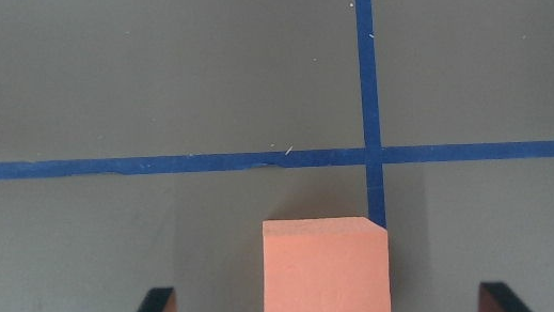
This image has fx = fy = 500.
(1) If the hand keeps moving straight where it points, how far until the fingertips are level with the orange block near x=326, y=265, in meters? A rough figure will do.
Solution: 0.06
